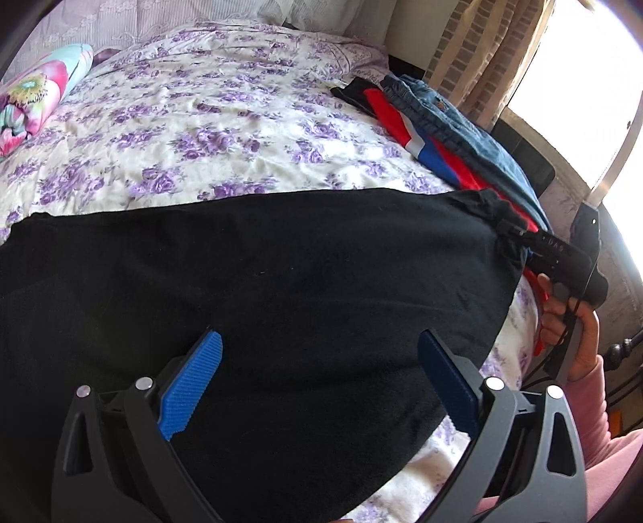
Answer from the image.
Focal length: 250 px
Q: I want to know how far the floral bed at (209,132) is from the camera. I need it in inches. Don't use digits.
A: nine inches
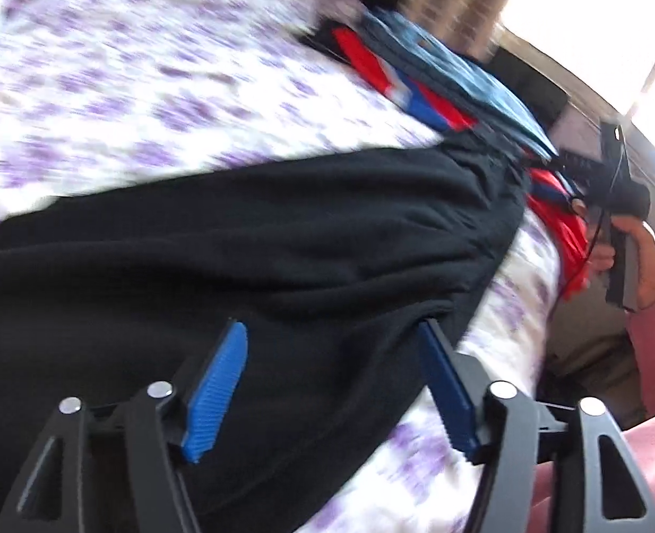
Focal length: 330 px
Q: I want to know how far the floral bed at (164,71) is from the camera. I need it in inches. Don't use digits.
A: twelve inches
